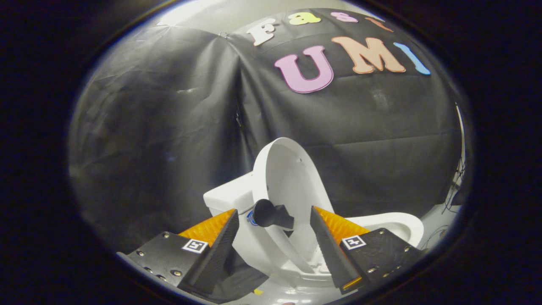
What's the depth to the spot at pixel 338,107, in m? 0.624
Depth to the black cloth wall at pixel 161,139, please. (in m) 0.574
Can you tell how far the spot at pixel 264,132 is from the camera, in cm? 81.4
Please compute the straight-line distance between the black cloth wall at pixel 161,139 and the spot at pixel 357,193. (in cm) 116.8
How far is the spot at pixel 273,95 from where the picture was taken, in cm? 78.0
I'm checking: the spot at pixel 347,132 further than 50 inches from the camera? no
